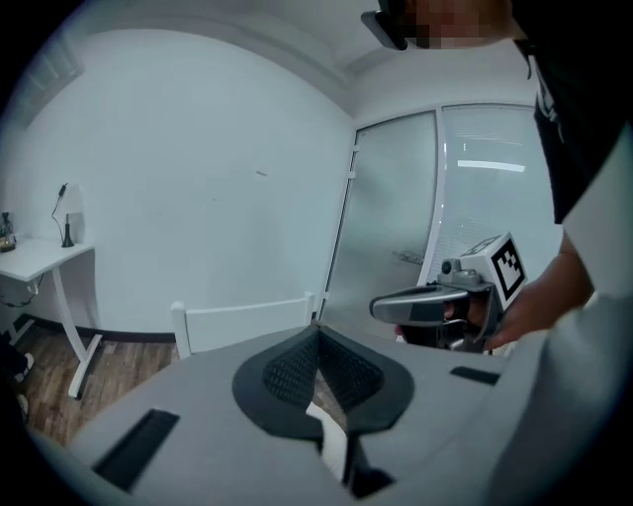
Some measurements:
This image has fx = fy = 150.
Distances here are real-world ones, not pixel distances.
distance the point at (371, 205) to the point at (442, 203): 2.1 feet.
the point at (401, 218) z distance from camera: 3.9 feet.
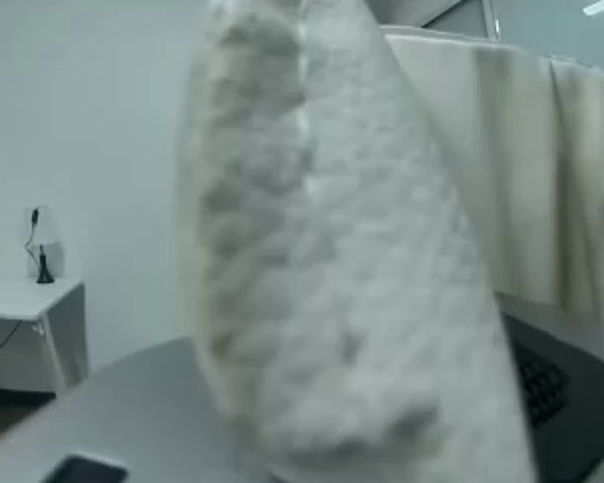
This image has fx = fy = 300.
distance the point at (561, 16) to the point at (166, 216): 8.0 feet.
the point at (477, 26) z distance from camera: 4.2 feet.
